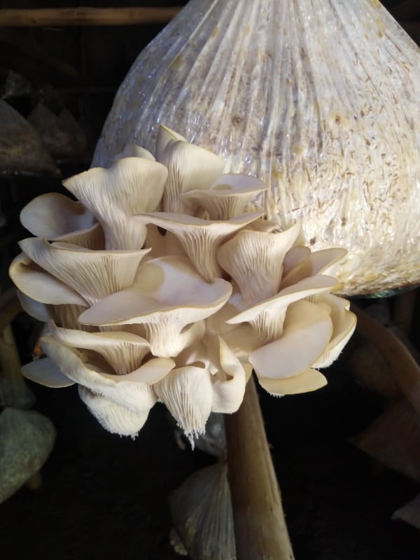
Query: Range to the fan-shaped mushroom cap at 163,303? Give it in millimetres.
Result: 370
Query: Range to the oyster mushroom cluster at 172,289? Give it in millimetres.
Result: 377
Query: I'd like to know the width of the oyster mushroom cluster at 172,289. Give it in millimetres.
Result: 190
